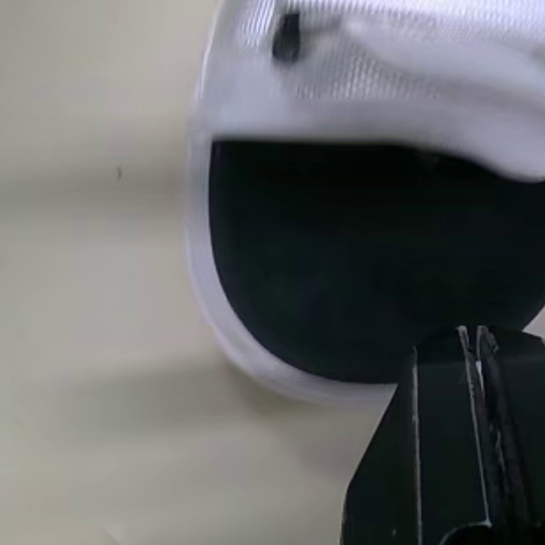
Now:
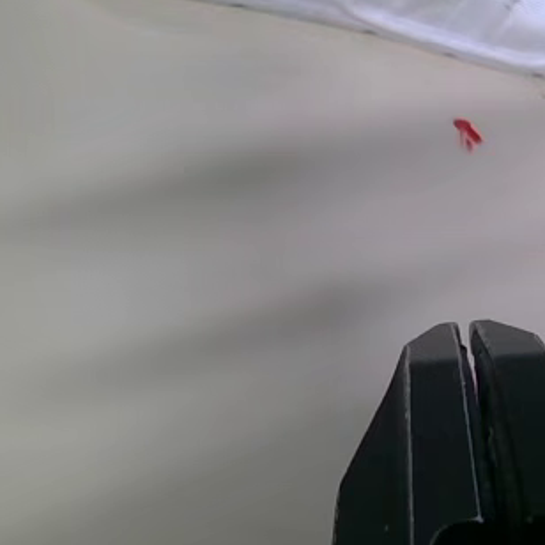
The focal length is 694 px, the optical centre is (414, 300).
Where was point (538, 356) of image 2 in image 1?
on the gripper
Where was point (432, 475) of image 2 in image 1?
on the gripper
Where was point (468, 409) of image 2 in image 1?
on the gripper
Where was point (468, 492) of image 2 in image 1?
on the gripper
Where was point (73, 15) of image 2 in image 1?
hidden
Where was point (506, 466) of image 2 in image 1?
on the gripper
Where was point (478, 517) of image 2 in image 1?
on the gripper
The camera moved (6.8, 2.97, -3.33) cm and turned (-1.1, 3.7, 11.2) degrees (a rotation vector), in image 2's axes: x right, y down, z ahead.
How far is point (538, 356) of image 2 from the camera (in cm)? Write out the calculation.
Match in image 1: it moves with the camera, so can't triangulate
Estimated depth ≈ 8.1 cm
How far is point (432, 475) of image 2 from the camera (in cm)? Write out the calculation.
Match in image 1: it moves with the camera, so can't triangulate
Estimated depth ≈ 6.7 cm
